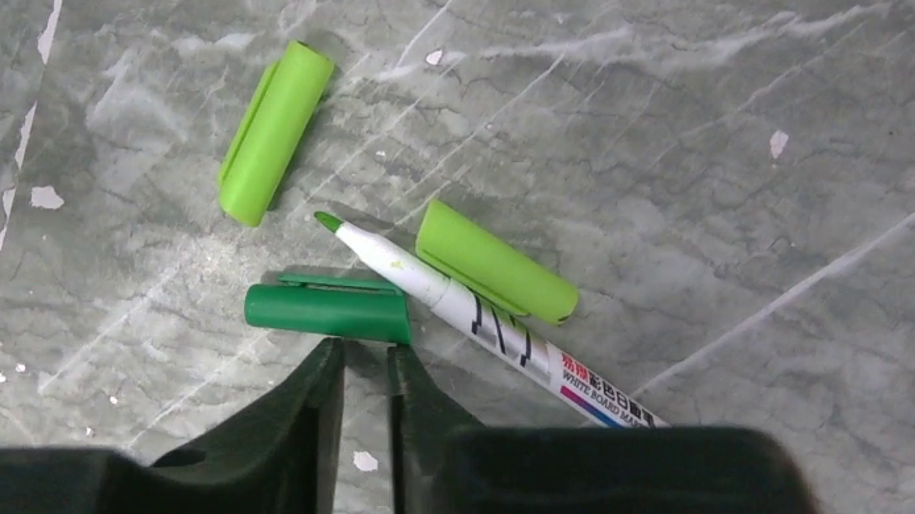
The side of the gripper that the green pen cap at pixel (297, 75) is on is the left.
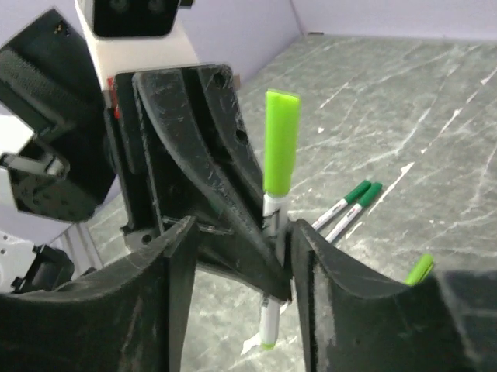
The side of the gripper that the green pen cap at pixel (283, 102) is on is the right.
